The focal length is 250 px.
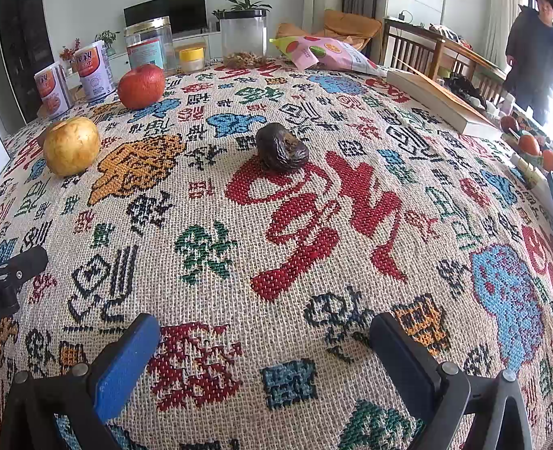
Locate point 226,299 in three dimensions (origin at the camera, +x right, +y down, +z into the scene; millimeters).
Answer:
(-24, 35, 113)

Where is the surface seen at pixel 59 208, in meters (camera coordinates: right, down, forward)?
(-0.184, -0.019, 0.152)

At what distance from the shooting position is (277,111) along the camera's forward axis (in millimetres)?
244

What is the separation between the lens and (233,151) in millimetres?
192

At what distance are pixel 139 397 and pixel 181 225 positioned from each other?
9.9 centimetres

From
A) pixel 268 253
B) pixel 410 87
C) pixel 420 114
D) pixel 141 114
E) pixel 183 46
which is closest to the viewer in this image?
pixel 268 253

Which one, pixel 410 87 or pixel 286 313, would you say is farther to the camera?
pixel 410 87

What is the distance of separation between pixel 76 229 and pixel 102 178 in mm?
56

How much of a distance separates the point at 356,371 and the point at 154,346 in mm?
90

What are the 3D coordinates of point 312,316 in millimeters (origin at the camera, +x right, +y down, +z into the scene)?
(17, 42, 109)

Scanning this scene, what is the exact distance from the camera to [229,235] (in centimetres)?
13.8

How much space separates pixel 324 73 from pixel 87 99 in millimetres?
440

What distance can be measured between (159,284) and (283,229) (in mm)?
75

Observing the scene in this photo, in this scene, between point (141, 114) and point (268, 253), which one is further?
point (141, 114)

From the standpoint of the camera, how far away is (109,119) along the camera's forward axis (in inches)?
10.12

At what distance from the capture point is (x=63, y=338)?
3.47 inches

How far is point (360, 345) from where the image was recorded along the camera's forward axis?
100 mm

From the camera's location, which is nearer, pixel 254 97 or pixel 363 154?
pixel 363 154

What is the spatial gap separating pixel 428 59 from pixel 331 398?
2.07 meters

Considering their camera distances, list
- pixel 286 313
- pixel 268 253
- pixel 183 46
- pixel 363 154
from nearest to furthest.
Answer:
1. pixel 286 313
2. pixel 268 253
3. pixel 363 154
4. pixel 183 46

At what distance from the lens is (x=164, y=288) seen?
0.12 meters

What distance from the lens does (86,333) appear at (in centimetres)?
9.3

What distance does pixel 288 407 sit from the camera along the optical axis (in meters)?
0.08
